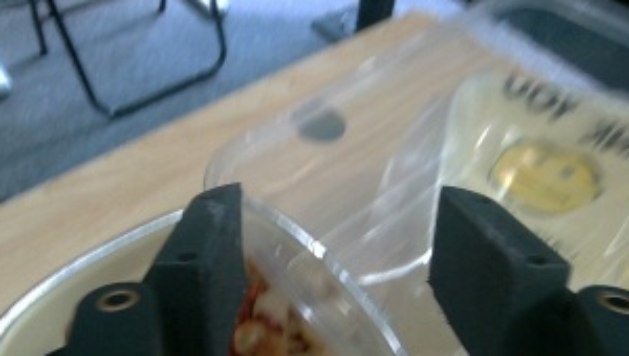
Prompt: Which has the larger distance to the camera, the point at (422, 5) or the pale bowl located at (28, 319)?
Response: The point at (422, 5) is more distant.

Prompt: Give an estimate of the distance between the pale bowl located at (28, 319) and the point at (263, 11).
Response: It's about 163.2 cm.

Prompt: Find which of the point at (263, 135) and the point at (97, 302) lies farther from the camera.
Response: I'd go with the point at (263, 135).

